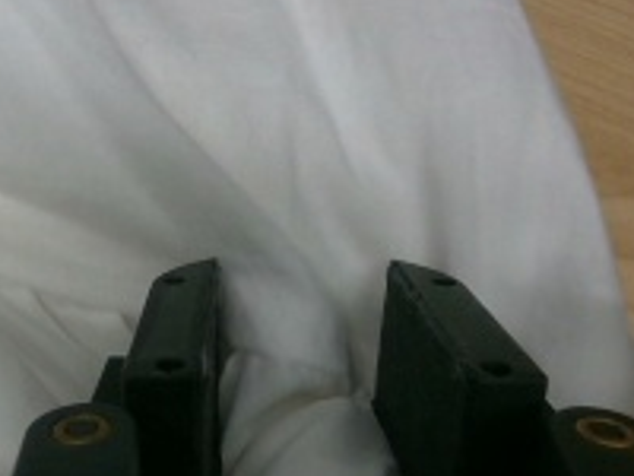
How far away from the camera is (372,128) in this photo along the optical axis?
133 mm

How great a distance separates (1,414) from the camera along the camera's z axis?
3.54 inches

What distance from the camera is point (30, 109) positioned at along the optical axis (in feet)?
0.398

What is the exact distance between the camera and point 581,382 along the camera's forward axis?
0.110 meters

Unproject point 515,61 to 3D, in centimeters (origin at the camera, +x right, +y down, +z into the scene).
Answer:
(4.0, -3.6, 15.1)

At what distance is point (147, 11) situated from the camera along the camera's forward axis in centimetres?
14.3

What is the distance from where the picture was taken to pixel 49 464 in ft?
0.199

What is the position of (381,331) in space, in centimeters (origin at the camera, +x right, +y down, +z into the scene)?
(0.9, 1.4, 10.2)

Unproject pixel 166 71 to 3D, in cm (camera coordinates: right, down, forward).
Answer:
(-2.9, -3.2, 13.4)

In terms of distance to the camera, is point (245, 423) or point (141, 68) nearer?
point (245, 423)

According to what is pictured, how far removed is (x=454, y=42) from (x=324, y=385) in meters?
0.082

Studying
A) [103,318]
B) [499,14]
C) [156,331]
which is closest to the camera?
[156,331]

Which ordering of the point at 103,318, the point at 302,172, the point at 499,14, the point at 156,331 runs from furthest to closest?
the point at 499,14 > the point at 302,172 > the point at 103,318 > the point at 156,331

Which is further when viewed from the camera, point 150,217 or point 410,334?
point 150,217

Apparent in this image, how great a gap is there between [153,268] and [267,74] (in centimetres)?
4.8

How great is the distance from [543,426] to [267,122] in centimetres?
7.7

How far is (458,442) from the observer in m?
0.076

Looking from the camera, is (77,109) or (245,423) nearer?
(245,423)

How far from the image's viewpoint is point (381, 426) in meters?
0.100

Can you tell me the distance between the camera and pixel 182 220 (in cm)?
11.6

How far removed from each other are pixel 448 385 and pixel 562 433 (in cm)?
1.3

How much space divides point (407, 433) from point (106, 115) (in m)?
0.077
